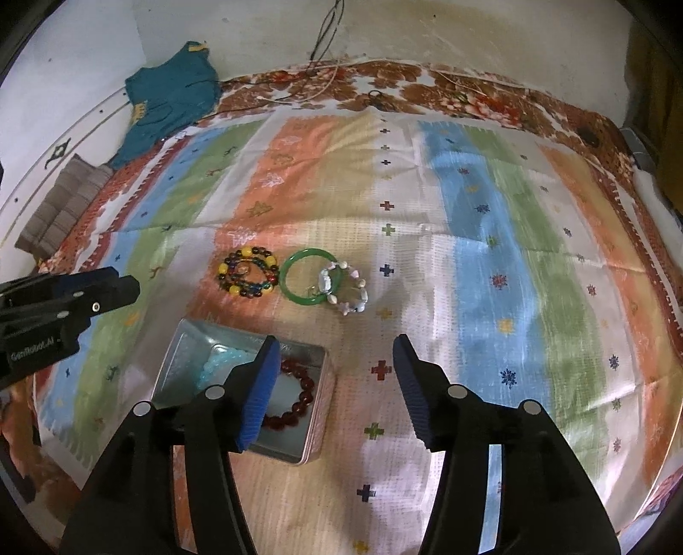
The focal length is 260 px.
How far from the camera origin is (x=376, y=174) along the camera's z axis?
39.3 cm

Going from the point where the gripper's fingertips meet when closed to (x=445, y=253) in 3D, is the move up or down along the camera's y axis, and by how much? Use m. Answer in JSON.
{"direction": "up", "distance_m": 0.067}

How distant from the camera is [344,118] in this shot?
528 millimetres

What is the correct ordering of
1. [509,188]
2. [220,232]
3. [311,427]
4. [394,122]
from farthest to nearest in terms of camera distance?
[394,122], [509,188], [220,232], [311,427]

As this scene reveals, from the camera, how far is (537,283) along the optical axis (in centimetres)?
26.8

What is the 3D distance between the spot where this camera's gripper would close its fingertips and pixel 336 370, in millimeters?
124

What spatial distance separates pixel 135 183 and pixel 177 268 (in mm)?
427

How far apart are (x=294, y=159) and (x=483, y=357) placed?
1.408 feet

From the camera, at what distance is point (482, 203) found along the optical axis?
1.120 feet

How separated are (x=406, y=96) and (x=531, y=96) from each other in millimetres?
494

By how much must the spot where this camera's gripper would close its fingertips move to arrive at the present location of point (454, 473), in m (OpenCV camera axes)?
(0.026, 0.010, -0.083)

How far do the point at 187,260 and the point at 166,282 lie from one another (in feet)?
0.144

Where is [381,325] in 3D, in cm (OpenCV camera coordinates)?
(4.1, 4.5, 25.6)

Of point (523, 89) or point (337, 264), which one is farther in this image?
point (523, 89)

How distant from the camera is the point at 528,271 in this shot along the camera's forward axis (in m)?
0.278

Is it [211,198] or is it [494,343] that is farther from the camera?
[211,198]

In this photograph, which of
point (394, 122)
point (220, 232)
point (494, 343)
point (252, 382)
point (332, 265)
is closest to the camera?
point (252, 382)

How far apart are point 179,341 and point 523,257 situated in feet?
1.348

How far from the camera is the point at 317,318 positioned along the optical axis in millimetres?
276

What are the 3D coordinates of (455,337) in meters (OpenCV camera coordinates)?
(0.118, 0.059, 0.247)

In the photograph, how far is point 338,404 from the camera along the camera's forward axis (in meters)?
0.218

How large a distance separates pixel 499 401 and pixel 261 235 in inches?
13.29

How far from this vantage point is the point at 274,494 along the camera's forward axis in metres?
0.167

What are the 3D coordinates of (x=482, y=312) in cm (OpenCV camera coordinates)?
(15.5, 3.6, 25.8)

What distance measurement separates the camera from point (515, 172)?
15.77 inches

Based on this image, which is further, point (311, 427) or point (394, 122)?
point (394, 122)

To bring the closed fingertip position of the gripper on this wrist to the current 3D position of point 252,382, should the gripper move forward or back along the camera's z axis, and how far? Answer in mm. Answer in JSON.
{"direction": "back", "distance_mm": 44}
